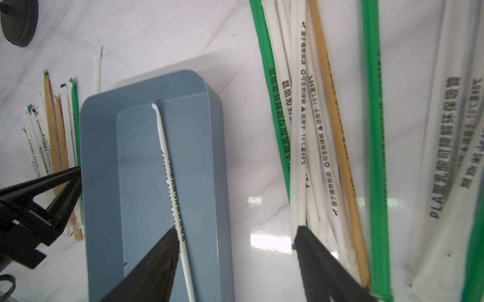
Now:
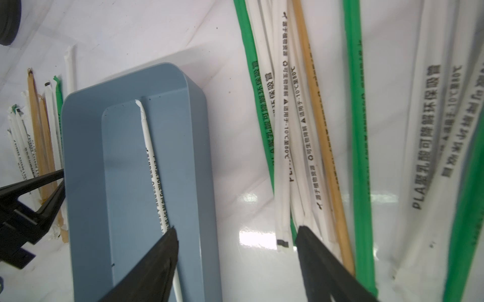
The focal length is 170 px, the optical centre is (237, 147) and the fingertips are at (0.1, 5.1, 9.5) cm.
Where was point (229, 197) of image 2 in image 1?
[243, 200]
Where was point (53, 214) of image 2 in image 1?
[67, 215]
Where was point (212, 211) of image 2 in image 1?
[227, 214]
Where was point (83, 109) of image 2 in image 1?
[99, 111]
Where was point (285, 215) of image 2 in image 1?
[301, 220]
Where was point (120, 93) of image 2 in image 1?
[137, 97]
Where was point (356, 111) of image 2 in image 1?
[374, 120]
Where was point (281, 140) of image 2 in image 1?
[298, 146]
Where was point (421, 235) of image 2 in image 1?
[439, 245]
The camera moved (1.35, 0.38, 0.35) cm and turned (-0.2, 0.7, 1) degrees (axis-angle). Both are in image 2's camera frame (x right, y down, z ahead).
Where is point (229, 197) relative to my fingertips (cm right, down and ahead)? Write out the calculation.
In image 1: (243, 200)
Lens distortion: small
Without the rotation = (243, 200) rotated by (0.2, -0.7, -1) degrees = (242, 199)
Parallax in x = 242 - 229 = 13 px
Pixels from centre = 242 - 237 = 5 px
Depth = (focal length * move right - pixels from centre * move ahead) / parallax = (170 * 1.35 - 5 * 0.35) / 13 = (229.5 - 1.75) / 13 = 227.75 / 13 = 17.5 cm
Right of the camera ~ -0.9 cm
Down from the camera ~ 4.8 cm
Offset = (right, down, depth) - fingertips = (-0.9, 4.8, 17.5) - (0.1, 5.1, 9.5) = (-1.0, -0.3, 8.0) cm
Between the fingers? no
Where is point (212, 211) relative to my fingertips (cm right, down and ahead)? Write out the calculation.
In image 1: (227, 214)
Lens distortion: small
Without the rotation = (227, 214) rotated by (0.2, -0.7, -1) degrees = (226, 214)
Parallax in x = 226 - 212 = 14 px
Pixels from centre = 226 - 237 = -11 px
Depth = (focal length * move right - pixels from centre * move ahead) / parallax = (170 * 1.35 - (-11) * 0.35) / 14 = (229.5 - (-3.85)) / 14 = 233.35 / 14 = 16.7 cm
Right of the camera ~ -2.5 cm
Down from the camera ~ 5.8 cm
Offset = (right, down, depth) - fingertips = (-2.5, 5.8, 16.7) - (0.1, 5.1, 9.5) = (-2.6, 0.7, 7.2) cm
Between the fingers? no
